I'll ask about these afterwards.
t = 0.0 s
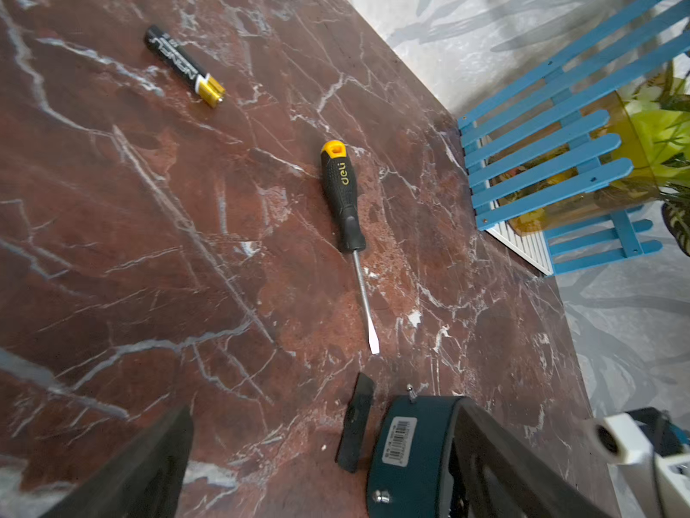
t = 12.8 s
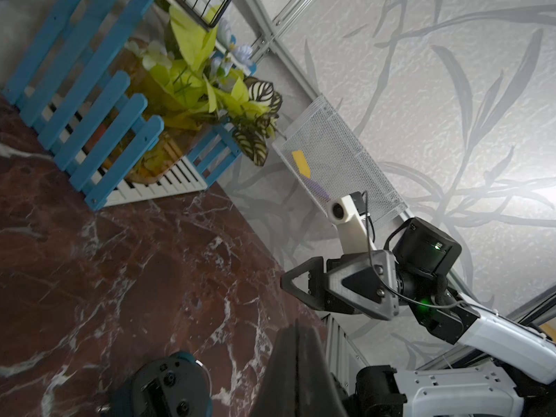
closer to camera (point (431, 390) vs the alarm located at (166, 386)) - the alarm located at (166, 386)
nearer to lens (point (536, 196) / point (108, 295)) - point (108, 295)
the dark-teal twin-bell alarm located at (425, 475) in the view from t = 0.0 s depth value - 0.171 m
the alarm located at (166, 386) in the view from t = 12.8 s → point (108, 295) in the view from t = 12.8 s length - 0.135 m
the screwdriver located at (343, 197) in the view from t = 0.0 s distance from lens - 0.231 m
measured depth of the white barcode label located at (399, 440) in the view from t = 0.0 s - 0.194 m
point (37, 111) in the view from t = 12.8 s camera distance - 0.367 m
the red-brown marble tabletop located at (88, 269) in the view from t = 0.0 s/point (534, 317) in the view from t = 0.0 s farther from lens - point (534, 317) in the view from t = 0.0 s
